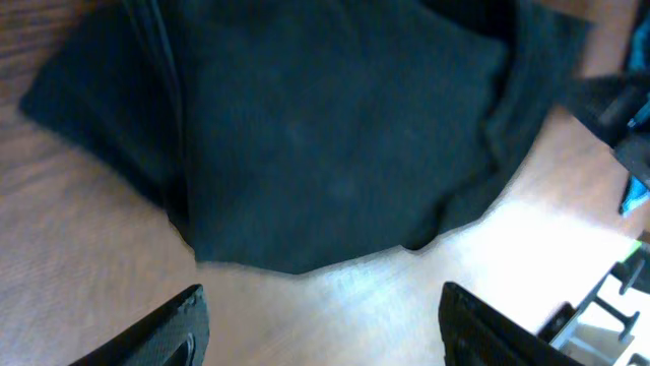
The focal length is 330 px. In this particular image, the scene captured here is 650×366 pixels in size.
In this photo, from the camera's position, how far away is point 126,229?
12.5 centimetres

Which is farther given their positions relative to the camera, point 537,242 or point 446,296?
point 537,242

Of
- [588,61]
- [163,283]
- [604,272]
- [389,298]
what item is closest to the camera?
[163,283]

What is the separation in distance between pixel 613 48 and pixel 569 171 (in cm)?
12.6

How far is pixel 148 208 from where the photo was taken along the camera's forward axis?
0.418 feet

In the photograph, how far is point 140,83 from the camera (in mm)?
108

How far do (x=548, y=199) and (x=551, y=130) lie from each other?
90 millimetres

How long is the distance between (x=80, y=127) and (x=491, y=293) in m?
0.378

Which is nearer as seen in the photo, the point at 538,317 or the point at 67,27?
the point at 67,27

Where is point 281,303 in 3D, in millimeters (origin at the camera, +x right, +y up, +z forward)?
(-24, -66, 182)

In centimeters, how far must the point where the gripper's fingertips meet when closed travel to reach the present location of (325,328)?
13.0

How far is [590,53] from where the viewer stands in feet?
0.956

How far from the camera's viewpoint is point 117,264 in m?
0.127

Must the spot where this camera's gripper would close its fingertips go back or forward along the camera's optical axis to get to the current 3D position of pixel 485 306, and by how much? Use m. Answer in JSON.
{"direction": "back", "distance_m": 0.019}

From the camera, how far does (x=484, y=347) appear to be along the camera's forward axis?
0.070 meters

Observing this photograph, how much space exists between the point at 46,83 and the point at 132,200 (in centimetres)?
4.6

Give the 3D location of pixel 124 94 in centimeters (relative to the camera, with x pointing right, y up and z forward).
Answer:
(-6.5, 2.9, 10.7)

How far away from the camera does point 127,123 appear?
11.0 centimetres

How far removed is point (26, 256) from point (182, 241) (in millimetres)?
49

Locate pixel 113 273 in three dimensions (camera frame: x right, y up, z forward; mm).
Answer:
(-83, -35, 128)

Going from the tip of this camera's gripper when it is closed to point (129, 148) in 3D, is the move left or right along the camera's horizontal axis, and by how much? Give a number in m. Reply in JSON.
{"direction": "left", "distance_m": 0.067}

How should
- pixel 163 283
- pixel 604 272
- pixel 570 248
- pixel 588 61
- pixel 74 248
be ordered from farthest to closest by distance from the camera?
pixel 604 272
pixel 570 248
pixel 588 61
pixel 163 283
pixel 74 248

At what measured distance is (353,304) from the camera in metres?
0.219

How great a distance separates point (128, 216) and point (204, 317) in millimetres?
57

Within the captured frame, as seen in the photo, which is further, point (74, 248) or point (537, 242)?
point (537, 242)

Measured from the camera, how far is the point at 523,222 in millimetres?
334

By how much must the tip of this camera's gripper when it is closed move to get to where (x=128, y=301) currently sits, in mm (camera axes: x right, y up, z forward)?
(-80, -15, 39)
